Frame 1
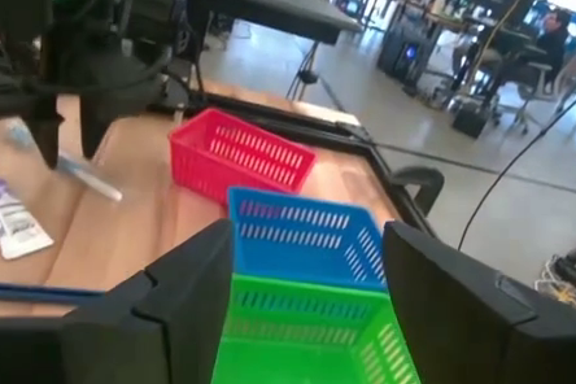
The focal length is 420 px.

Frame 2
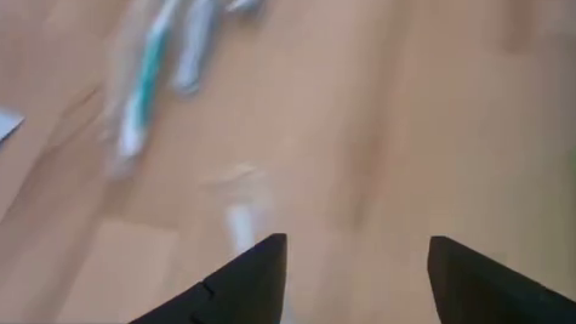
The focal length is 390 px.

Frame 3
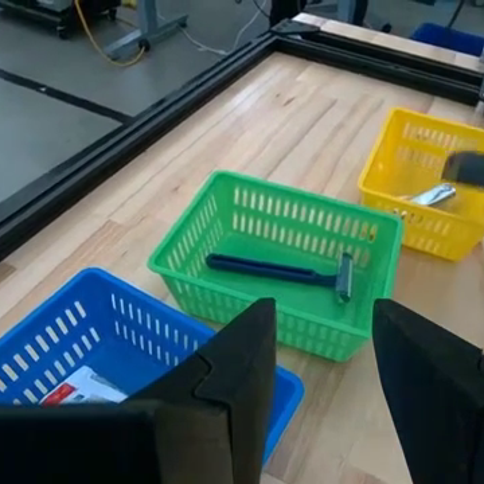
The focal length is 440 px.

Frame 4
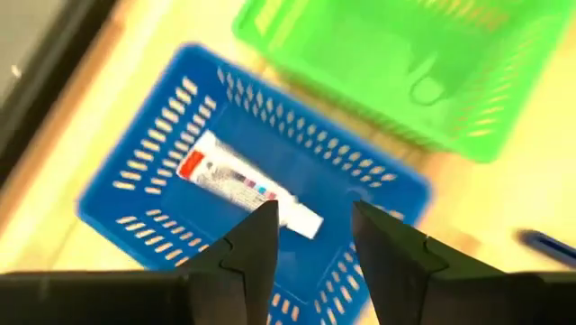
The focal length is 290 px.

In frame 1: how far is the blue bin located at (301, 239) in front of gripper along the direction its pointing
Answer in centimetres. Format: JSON {"value_cm": 29.0}
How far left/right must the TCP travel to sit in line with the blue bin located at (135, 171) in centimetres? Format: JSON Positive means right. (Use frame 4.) {"right_cm": -10.4}
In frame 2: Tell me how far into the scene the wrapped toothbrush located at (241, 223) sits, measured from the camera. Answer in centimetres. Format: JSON {"value_cm": 20.4}
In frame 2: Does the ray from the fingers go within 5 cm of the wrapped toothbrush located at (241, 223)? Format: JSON {"value": false}
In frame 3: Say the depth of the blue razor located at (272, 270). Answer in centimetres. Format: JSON {"value_cm": 33.9}
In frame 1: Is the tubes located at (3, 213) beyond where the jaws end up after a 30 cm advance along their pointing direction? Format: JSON {"value": false}
